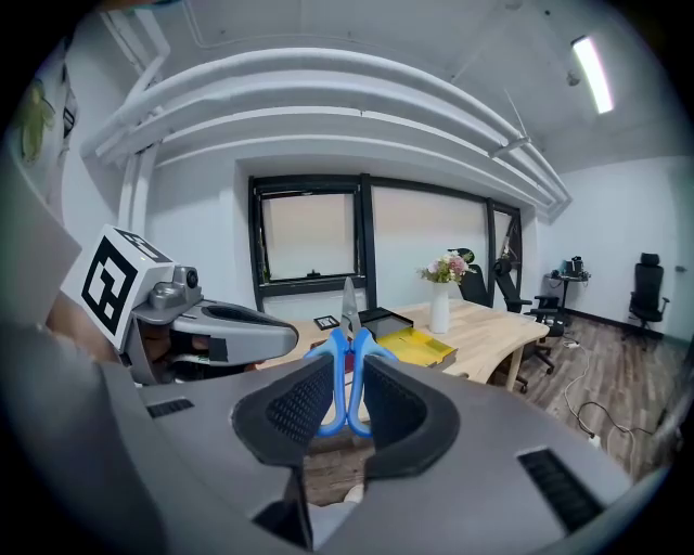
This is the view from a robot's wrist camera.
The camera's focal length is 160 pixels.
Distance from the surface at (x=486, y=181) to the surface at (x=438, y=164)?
0.68 m

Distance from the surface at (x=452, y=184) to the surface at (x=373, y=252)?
1.15 m

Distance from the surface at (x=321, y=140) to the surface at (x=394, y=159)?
0.53 m

